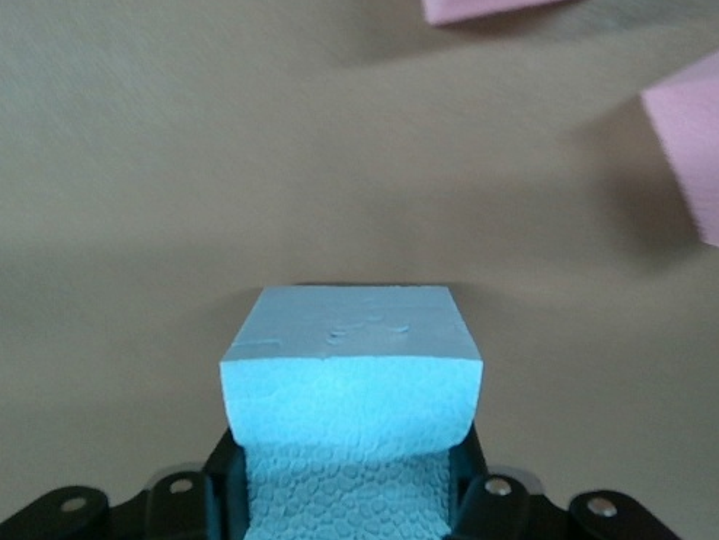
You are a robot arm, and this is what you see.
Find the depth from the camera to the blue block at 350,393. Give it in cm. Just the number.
13.0
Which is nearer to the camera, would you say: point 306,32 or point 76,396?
point 306,32
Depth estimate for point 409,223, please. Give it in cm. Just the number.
19.4
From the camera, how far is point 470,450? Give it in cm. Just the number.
13.5
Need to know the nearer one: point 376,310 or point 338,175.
point 376,310
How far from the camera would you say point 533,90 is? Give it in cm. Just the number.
18.2
